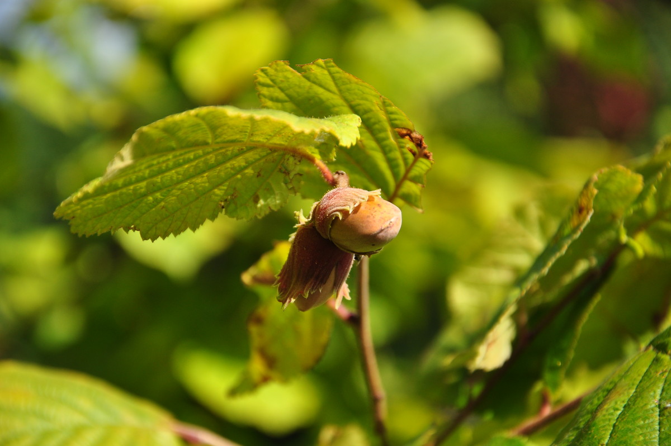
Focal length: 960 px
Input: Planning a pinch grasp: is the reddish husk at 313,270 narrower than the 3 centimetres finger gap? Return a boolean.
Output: true
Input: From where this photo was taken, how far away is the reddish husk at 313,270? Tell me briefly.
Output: 22.6 centimetres from the camera.
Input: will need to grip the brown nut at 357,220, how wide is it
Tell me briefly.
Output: It's about 1.5 centimetres across.
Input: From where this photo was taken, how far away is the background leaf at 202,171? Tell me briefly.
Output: It's about 23.6 centimetres away.
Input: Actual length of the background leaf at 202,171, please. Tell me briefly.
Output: Maybe 7.7 centimetres.
